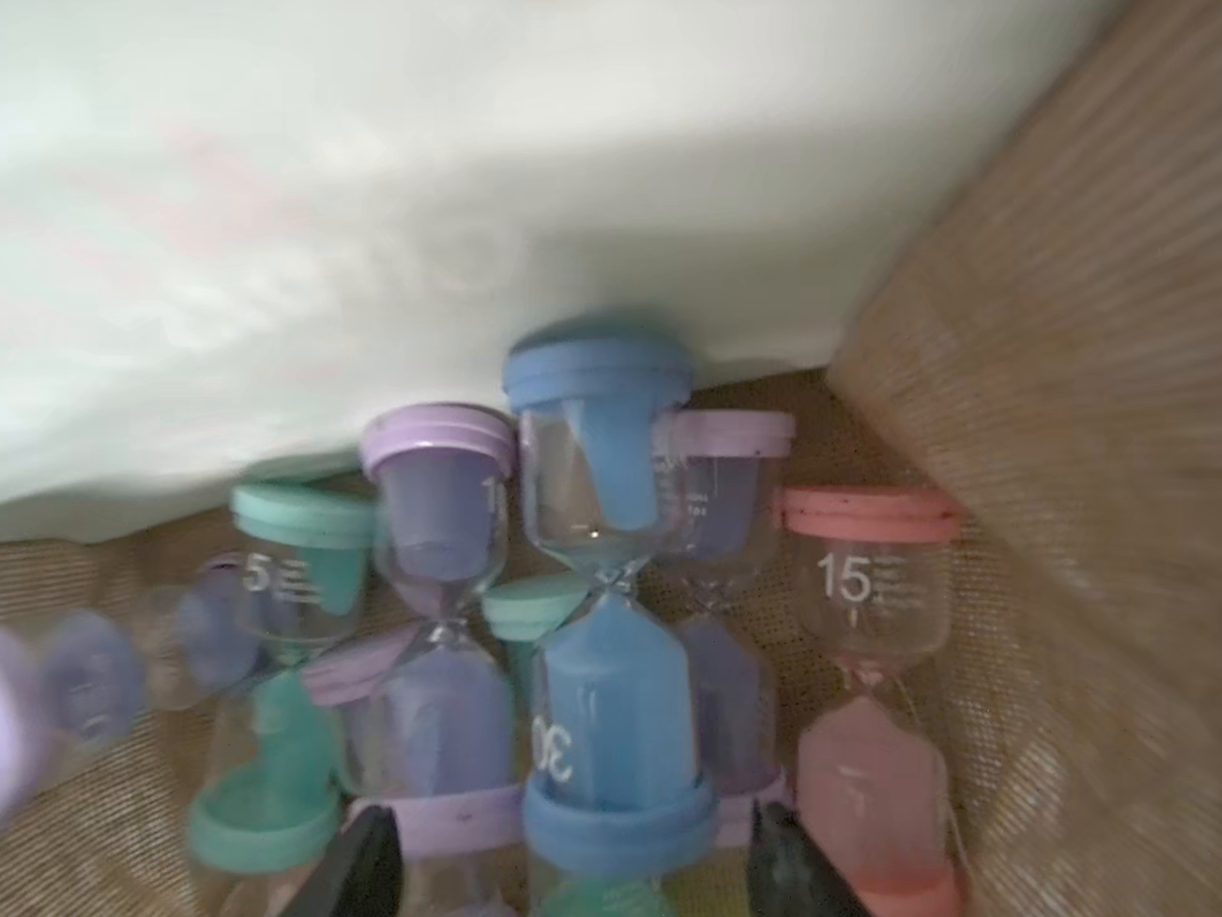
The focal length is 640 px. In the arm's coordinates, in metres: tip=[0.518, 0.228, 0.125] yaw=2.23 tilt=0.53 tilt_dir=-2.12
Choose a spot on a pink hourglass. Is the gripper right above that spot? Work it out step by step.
Pink hourglass: pixel (871, 572)
Where the gripper would land: (601, 762)
Offset right in the image ≈ 0.059 m
Offset up in the image ≈ 0.033 m
Image right, in the arm's axes = (cos(yaw), sin(yaw)) = (cos(2.23), sin(2.23)) = (-0.612, 0.790)
Image up, in the arm's axes = (-sin(yaw), cos(yaw)) = (-0.790, -0.612)
Move = offset right · image right + offset up · image up = 0.059 · (-0.612, 0.790) + 0.033 · (-0.790, -0.612) = (-0.062, 0.026) m
Goal = tip + move = (0.518, 0.228) + (-0.062, 0.026) = (0.456, 0.254) m
Length of the move = √((-0.062)² + 0.026²) = 0.067 m
Lined up (within 0.02 m)? 0.067 ≥ 0.02, so no
